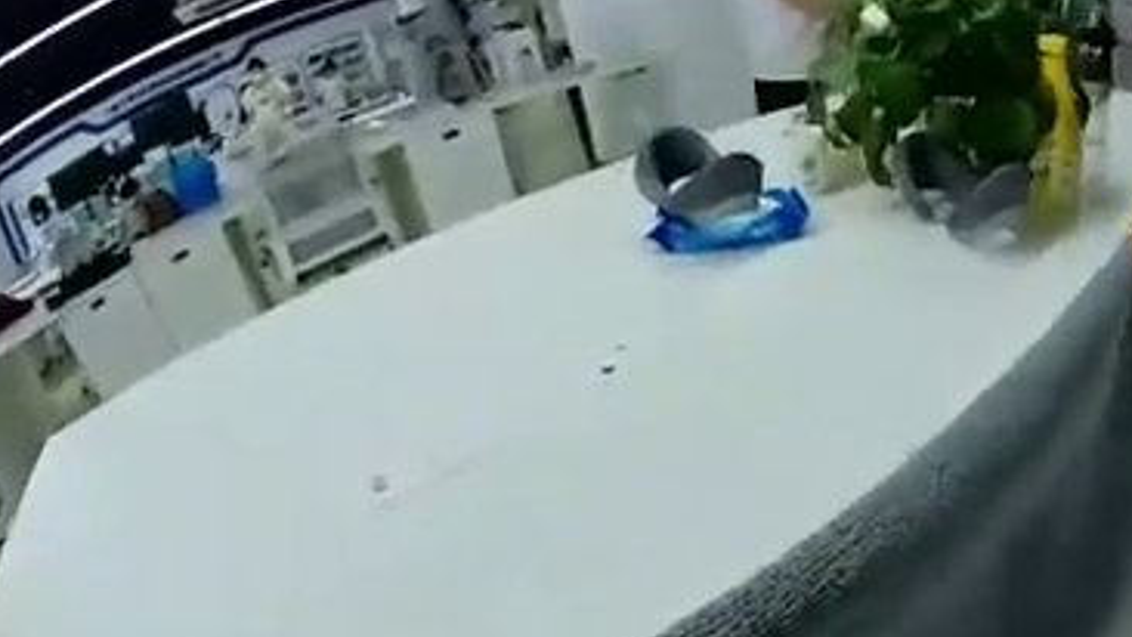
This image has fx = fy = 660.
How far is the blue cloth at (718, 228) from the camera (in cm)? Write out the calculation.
Real size ~ 17.3 cm
Endpoints: (655, 243), (809, 208)
Size in the image = sqrt((809 - 655)**2 + (243 - 208)**2) = 158 px
Distance = focal length * real size / size in the image = 660 * 17.3 / 158 = 72.3 cm
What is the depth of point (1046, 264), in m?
0.54
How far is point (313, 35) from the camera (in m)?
4.90
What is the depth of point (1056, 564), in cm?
18.7
